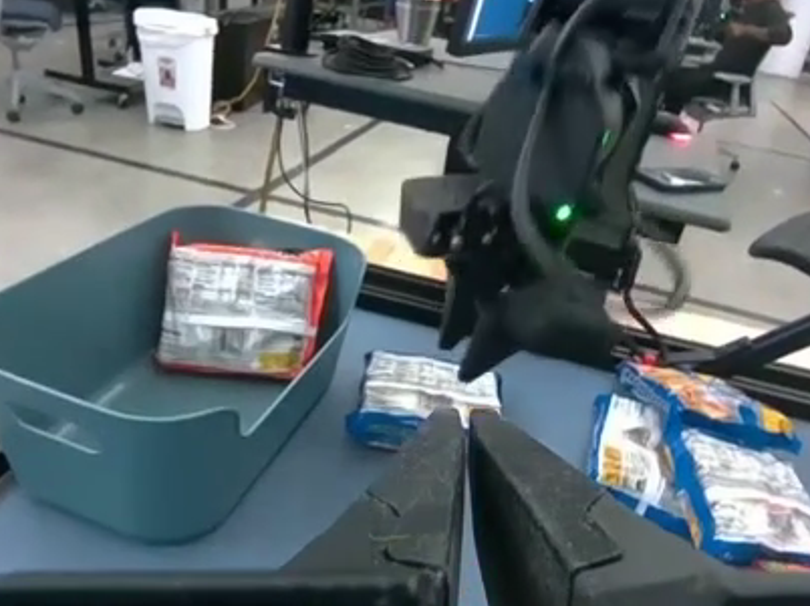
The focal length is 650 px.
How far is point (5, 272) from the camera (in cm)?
224.5
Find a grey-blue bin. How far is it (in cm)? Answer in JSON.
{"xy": [144, 445], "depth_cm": 34.6}
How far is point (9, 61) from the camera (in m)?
4.434
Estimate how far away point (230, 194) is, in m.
3.063
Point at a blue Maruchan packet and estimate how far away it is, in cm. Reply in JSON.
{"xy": [412, 385], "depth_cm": 53.9}
